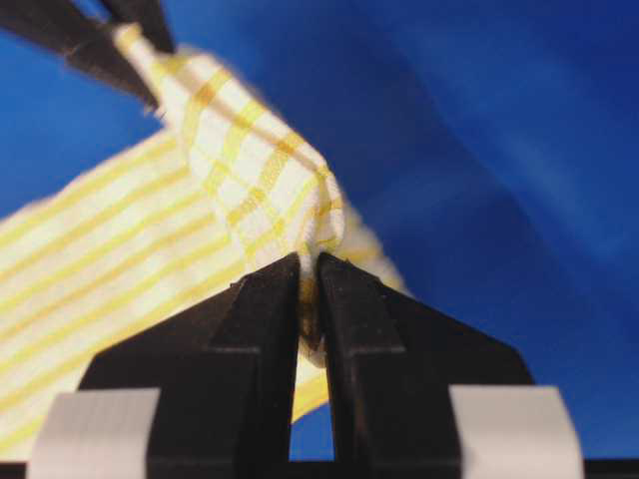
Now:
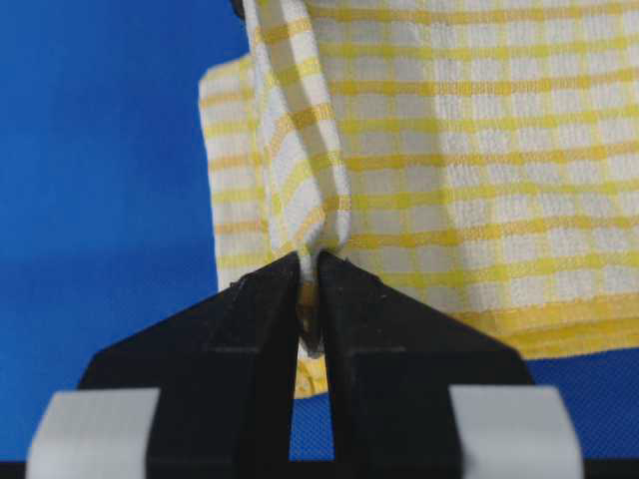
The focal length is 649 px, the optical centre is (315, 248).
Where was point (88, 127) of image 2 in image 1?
out of view
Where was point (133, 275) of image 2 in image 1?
out of view
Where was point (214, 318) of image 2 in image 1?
on the gripper
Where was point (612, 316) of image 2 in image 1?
out of view
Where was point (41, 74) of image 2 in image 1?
out of view
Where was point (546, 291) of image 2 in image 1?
out of view
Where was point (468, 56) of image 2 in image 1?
out of view
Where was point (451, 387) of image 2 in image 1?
on the gripper
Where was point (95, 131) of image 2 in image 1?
out of view
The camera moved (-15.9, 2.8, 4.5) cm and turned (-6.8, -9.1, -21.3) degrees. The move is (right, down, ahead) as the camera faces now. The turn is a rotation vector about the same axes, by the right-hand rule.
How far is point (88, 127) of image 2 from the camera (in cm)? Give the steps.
In image 1: out of view, so can't triangulate
Depth by eye ≈ 26.4 cm
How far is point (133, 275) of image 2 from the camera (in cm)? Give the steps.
In image 1: out of view, so can't triangulate
Depth by eye ≈ 24.2 cm
